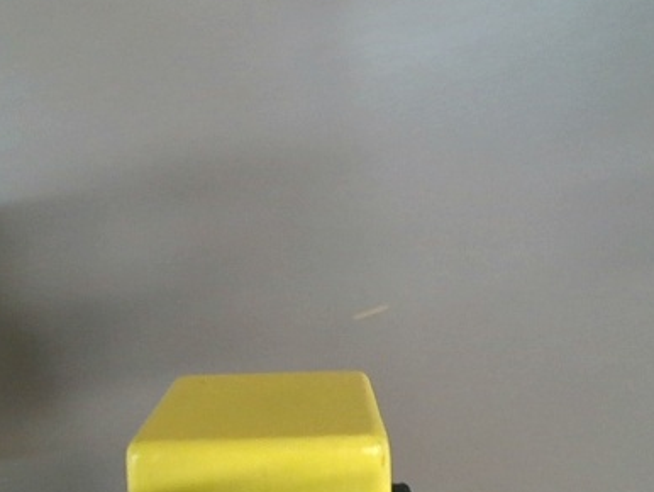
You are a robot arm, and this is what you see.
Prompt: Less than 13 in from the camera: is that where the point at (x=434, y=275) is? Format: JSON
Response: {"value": false}

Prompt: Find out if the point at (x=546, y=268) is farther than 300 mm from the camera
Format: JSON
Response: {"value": true}

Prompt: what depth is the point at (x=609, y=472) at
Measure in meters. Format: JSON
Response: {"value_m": 0.485}

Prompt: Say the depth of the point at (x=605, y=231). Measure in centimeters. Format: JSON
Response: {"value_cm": 44.5}

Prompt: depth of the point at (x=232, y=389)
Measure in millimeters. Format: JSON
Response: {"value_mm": 149}

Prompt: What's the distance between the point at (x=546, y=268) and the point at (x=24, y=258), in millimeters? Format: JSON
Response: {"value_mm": 357}

